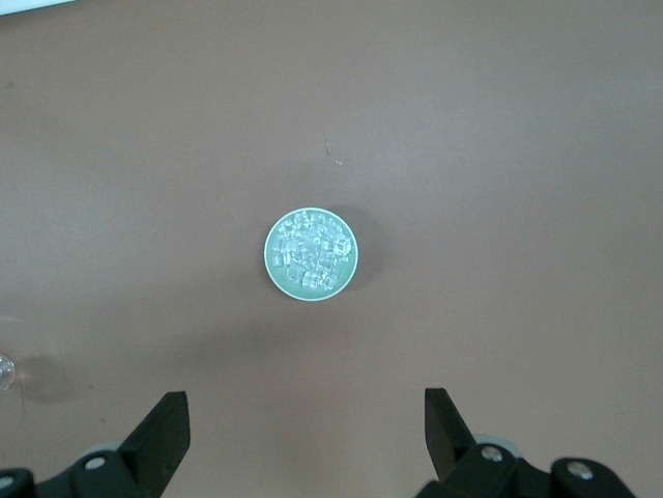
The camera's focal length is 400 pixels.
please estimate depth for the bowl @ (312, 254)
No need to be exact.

Depth: 60 centimetres.

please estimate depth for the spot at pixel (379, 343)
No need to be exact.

Depth: 64 centimetres.

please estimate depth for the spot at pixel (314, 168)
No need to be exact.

Depth: 61 centimetres.

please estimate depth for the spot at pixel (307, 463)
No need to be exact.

Depth: 67 centimetres.

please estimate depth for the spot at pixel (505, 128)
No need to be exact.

Depth: 60 centimetres.

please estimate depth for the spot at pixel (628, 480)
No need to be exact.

Depth: 66 centimetres.

